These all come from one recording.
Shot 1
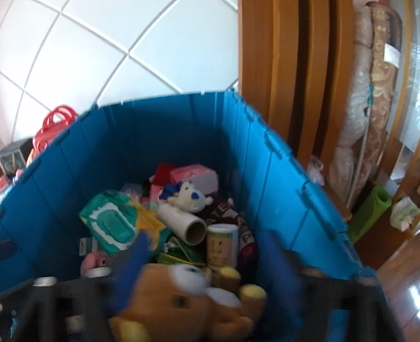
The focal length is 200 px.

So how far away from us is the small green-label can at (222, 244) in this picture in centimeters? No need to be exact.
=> About 29cm.
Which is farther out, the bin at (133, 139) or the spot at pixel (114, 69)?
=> The spot at pixel (114, 69).
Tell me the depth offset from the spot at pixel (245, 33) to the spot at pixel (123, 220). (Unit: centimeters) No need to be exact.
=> About -27cm.
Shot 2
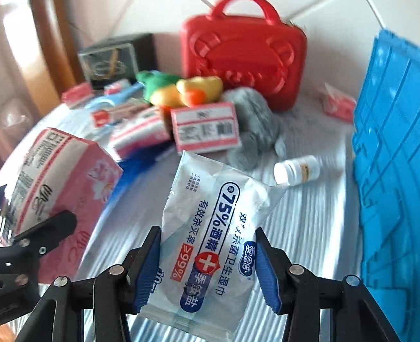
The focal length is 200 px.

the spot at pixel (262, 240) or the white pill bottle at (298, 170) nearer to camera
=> The spot at pixel (262, 240).
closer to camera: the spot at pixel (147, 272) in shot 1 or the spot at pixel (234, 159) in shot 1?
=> The spot at pixel (147, 272) in shot 1.
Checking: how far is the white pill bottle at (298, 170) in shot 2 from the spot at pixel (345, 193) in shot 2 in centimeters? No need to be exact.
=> About 12cm.
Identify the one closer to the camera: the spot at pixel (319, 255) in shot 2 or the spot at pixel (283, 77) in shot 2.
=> The spot at pixel (319, 255) in shot 2.
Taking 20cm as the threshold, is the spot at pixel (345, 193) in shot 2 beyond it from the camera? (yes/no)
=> Yes.
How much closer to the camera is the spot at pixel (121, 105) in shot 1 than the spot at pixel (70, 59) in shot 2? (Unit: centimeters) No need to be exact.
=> 8cm.
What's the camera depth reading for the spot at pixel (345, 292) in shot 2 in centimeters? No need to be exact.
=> About 5cm.
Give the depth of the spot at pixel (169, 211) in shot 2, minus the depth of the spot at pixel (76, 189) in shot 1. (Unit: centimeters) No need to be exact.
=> -23cm.
